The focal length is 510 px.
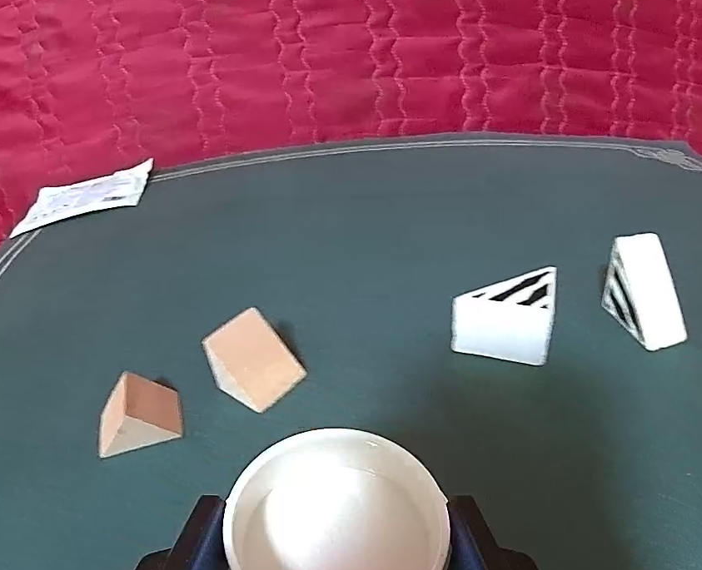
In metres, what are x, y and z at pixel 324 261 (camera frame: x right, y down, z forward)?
(-0.016, -0.015, 0.321)

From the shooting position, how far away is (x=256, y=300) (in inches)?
11.41

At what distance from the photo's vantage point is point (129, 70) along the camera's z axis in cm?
51.6

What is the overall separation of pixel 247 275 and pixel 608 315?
0.212m

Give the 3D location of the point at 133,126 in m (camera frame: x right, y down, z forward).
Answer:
(-0.248, -0.193, 0.546)

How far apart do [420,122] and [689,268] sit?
1.181 feet

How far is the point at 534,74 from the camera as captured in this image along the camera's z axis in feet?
1.815

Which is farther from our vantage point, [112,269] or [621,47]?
[621,47]

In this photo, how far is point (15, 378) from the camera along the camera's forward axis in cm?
25.1

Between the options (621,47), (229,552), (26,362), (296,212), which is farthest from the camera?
(621,47)

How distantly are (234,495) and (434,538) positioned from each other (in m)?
0.046

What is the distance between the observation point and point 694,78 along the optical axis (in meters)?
0.547

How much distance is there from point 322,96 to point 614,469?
495 millimetres

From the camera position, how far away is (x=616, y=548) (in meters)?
0.141

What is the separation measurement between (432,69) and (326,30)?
12.5cm

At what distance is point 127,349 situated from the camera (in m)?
0.261

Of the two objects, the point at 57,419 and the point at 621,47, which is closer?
the point at 57,419

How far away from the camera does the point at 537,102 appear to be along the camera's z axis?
1.868 feet

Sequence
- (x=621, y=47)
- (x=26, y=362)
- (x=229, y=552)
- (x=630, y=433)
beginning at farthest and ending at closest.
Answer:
(x=621, y=47) > (x=26, y=362) > (x=630, y=433) > (x=229, y=552)

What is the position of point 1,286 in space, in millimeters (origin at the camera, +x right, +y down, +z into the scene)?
(-288, -11, 358)

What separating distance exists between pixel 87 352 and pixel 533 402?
0.774ft

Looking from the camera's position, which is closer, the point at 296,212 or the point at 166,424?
the point at 166,424

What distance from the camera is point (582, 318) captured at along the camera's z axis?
0.825 feet
